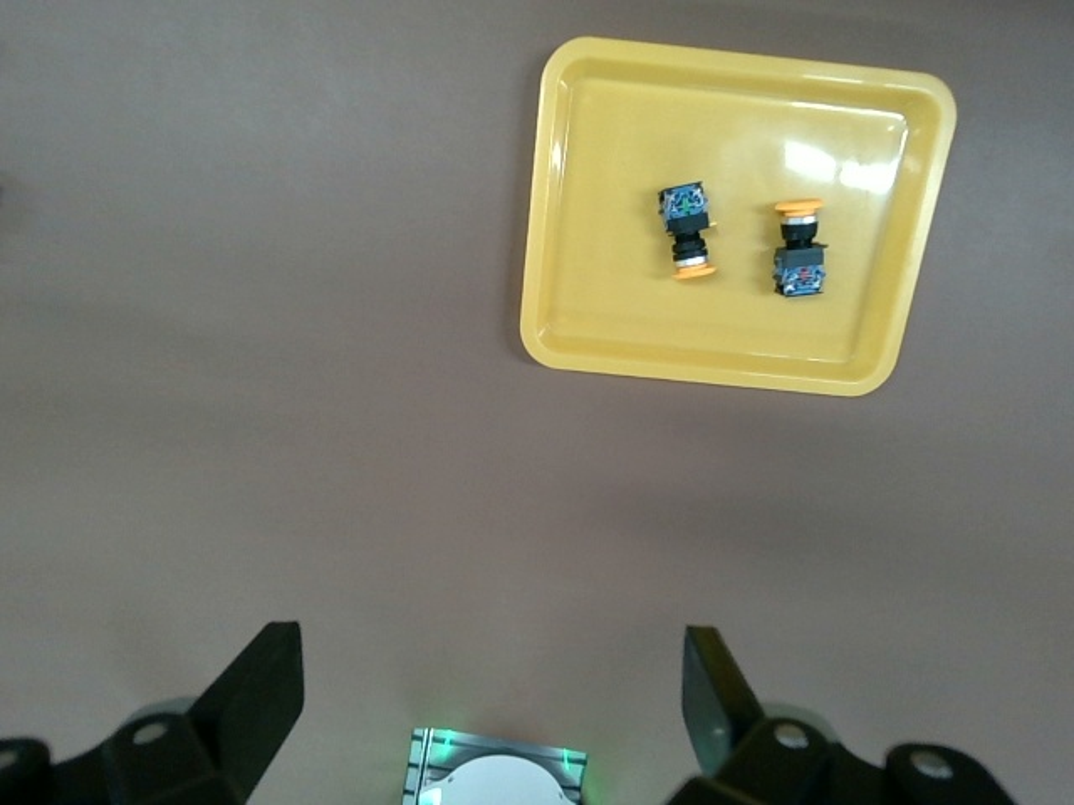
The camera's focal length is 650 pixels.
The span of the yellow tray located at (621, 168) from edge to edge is 0.333 meters.
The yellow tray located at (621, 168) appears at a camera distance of 0.551 meters.
